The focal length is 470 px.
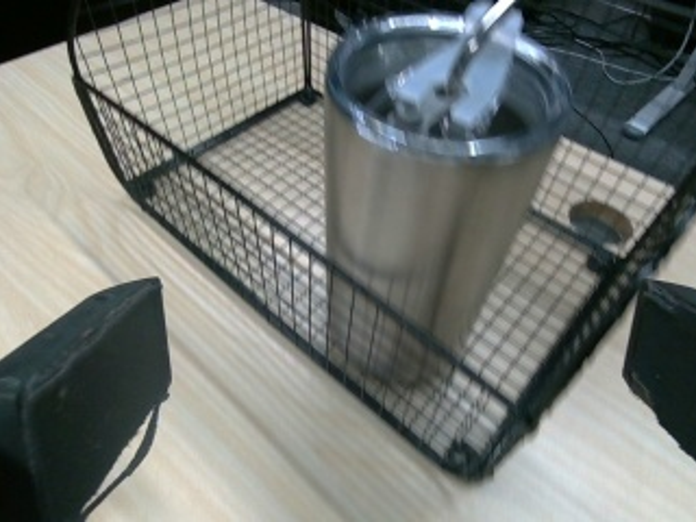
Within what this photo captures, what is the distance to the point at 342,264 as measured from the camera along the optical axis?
0.688 feet

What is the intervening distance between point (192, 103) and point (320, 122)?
126 mm

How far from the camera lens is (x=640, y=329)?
8.1 cm

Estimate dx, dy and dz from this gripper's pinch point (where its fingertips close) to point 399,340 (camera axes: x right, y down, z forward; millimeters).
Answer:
(14, 32, 116)

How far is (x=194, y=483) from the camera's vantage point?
9.49 inches

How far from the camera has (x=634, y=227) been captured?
37.1cm

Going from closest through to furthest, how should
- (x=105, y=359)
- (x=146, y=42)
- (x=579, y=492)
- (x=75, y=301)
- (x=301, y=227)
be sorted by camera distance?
1. (x=105, y=359)
2. (x=579, y=492)
3. (x=75, y=301)
4. (x=301, y=227)
5. (x=146, y=42)

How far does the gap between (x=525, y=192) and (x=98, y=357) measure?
0.14 metres

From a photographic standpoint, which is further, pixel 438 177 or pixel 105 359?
pixel 438 177

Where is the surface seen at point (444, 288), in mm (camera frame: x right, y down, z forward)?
(39, 11, 192)

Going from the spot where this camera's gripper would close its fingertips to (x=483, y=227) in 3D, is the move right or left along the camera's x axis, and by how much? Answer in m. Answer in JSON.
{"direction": "right", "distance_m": 0.038}

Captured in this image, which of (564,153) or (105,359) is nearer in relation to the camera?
(105,359)

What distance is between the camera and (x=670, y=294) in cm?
7.5

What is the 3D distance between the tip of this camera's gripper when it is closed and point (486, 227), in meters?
0.07

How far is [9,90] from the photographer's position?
44.8cm

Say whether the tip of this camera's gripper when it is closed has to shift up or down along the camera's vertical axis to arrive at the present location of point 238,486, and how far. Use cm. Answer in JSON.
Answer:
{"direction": "down", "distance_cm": 10.8}

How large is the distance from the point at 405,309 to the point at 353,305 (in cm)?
3.1

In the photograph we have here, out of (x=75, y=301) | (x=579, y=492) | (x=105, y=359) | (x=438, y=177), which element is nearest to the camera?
(x=105, y=359)

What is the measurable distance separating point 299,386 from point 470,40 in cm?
20.0

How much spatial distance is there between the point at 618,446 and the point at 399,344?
0.473 feet

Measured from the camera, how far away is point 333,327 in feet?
0.86

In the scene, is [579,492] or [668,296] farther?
[579,492]

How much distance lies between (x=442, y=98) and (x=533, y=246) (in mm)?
214

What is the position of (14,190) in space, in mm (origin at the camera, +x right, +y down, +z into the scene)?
(-260, -55, 369)

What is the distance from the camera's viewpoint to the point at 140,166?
0.38 m

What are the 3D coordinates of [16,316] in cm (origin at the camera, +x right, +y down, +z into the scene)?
(-21.0, 3.5, 29.9)

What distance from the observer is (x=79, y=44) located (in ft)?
1.60
